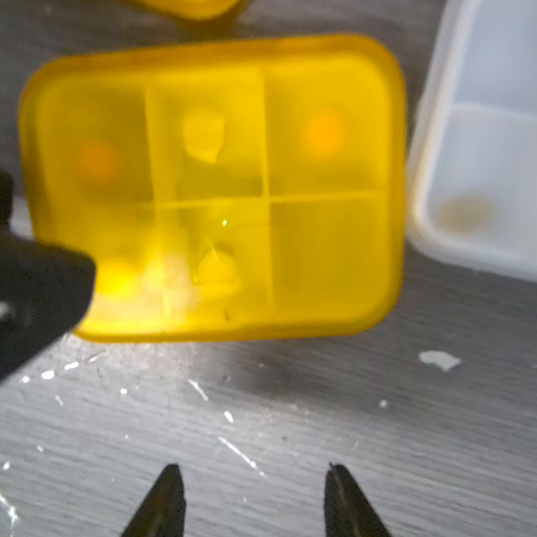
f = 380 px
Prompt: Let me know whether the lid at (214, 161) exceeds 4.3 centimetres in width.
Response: yes

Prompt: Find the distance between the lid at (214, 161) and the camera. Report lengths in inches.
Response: 3.5

